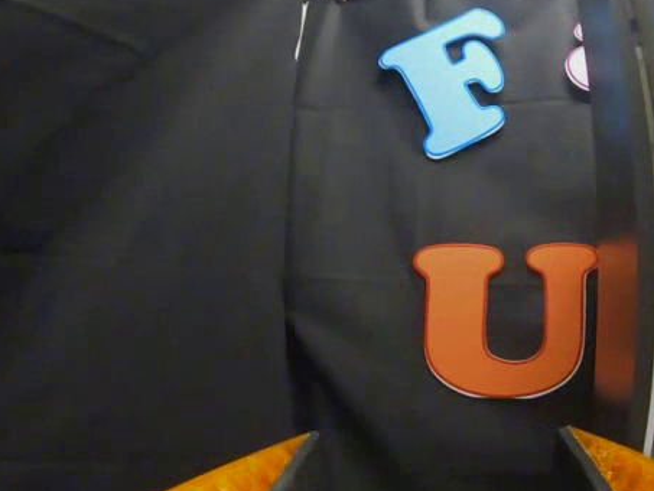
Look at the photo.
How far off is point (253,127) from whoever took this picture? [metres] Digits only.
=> 0.802
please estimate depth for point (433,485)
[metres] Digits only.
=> 0.725
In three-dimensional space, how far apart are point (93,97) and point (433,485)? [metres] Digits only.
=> 0.894
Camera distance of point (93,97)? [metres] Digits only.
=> 0.546
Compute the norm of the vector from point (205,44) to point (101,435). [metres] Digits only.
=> 0.691
